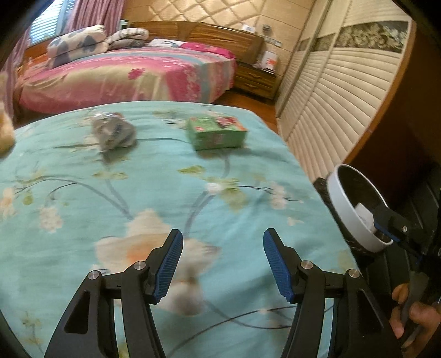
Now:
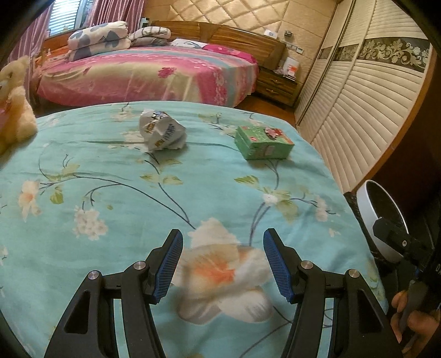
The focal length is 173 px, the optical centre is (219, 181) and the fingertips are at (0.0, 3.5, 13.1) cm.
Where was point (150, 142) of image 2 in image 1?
[101, 142]
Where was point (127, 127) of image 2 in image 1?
[88, 130]
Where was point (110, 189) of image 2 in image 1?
[67, 188]
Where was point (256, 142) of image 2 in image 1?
[203, 131]
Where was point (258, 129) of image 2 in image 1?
[208, 119]
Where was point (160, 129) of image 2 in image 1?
[109, 129]
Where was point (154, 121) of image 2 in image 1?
[105, 123]
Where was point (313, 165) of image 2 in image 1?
[274, 151]
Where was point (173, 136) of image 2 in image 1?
[122, 135]
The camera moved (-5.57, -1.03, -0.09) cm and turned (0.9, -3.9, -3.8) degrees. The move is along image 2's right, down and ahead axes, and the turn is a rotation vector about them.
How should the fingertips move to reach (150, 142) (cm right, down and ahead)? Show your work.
Match in image 1: (101, 142)
Lens distortion: too large to triangulate
Depth by eye ≈ 21.4 cm
Right of the camera ≈ -9.3 cm
Down from the camera ≈ -5.3 cm
From the fingertips = (right, down, depth) − fingertips = (-9.3, -5.3, 21.4) − (0.0, 3.5, 13.1) = (-9.3, -8.8, 8.3) cm
Between the fingers? no
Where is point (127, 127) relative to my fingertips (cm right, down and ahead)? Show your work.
Match in image 1: (88, 130)
Lens distortion: too large to triangulate
Depth by eye ≈ 24.9 cm
Right of the camera ≈ -15.4 cm
Down from the camera ≈ -9.2 cm
From the fingertips = (right, down, depth) − fingertips = (-15.4, -9.2, 24.9) − (0.0, 3.5, 13.1) = (-15.4, -12.7, 11.8) cm
Between the fingers? no
